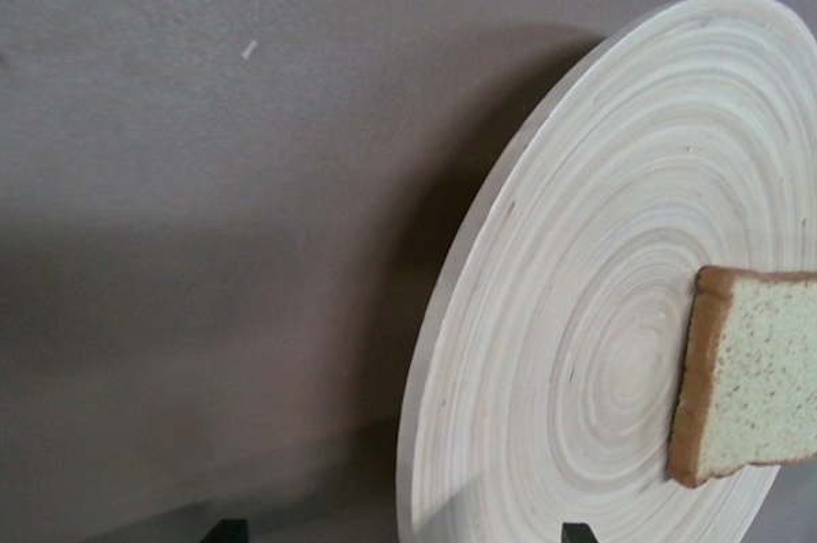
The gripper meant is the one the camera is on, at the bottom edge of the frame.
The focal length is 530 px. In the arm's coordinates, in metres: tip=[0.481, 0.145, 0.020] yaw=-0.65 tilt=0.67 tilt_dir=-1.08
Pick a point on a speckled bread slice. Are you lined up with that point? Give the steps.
Speckled bread slice: at (778, 382)
Where the gripper would land if it went straight down: (406, 533)
Offset right in the image ≈ 0.223 m
Offset up in the image ≈ -0.008 m (measured in the arm's xy plane; from this camera angle, the point appears above the landing spot)
Image right, in the arm's axes = (cos(yaw), sin(yaw)) = (cos(-0.65), sin(-0.65)) = (0.796, -0.605)
Image up, in the arm's axes = (-sin(yaw), cos(yaw)) = (0.605, 0.796)
Move = offset right * image right + offset up * image up = 0.223 * (0.796, -0.605) + (-0.008) * (0.605, 0.796) = (0.173, -0.141) m
Goal = tip + move = (0.481, 0.145) + (0.173, -0.141) = (0.654, 0.004) m
Distance to move = sqrt(0.173^2 + (-0.141)^2) = 0.223 m
Lined up (within 0.02 m)? 0.223 >= 0.02, so no
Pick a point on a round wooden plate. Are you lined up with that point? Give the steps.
Round wooden plate: at (683, 150)
Where the gripper would land if it went straight down: (406, 533)
Offset right in the image ≈ 0.143 m
Offset up in the image ≈ 0.110 m
Image right, in the arm's axes = (cos(yaw), sin(yaw)) = (cos(-0.65), sin(-0.65)) = (0.796, -0.605)
Image up, in the arm's axes = (-sin(yaw), cos(yaw)) = (0.605, 0.796)
Move = offset right * image right + offset up * image up = 0.143 * (0.796, -0.605) + 0.110 * (0.605, 0.796) = (0.180, 0.001) m
Goal = tip + move = (0.481, 0.145) + (0.180, 0.001) = (0.661, 0.146) m
Distance to move = sqrt(0.180^2 + 0.001^2) = 0.180 m
Lined up (within 0.02 m)? 0.180 >= 0.02, so no
